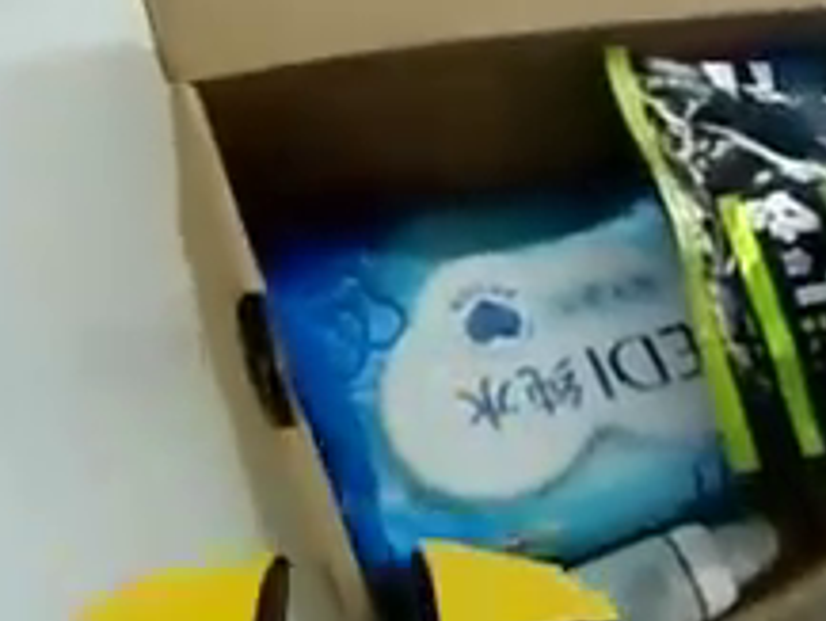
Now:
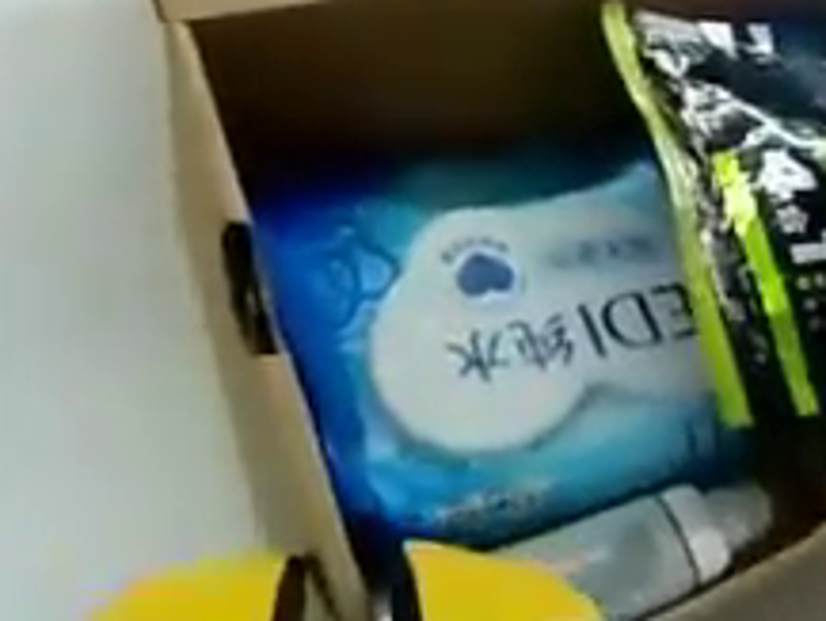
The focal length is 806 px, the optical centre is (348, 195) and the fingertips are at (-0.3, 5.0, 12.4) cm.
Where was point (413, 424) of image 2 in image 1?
[424, 474]
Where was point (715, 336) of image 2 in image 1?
[721, 378]
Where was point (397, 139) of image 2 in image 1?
[402, 187]
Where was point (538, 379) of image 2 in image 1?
[548, 423]
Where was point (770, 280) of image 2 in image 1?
[775, 322]
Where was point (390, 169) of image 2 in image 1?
[395, 217]
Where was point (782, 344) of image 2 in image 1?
[787, 385]
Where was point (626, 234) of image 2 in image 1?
[630, 274]
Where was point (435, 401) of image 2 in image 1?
[447, 450]
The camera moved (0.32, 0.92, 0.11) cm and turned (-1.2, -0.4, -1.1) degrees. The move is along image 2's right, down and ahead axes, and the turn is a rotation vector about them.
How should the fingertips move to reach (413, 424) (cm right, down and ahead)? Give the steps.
Match in image 1: (424, 474)
Lens distortion: too large to triangulate
Depth by eye ≈ 19.1 cm
Right of the camera ≈ 1.6 cm
Down from the camera ≈ 5.6 cm
Offset = (right, down, depth) - fingertips = (1.6, 5.6, 19.1) - (-0.3, 5.0, 12.4) = (1.9, 0.6, 6.7) cm
If I closed now, would that point be between the fingertips? no
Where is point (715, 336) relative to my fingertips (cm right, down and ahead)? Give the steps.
Match in image 1: (721, 378)
Lens distortion: too large to triangulate
Depth by eye ≈ 16.5 cm
Right of the camera ≈ 8.2 cm
Down from the camera ≈ 3.1 cm
Offset = (right, down, depth) - fingertips = (8.2, 3.1, 16.5) - (-0.3, 5.0, 12.4) = (8.5, -1.9, 4.1) cm
If I closed now, would that point be between the fingertips? no
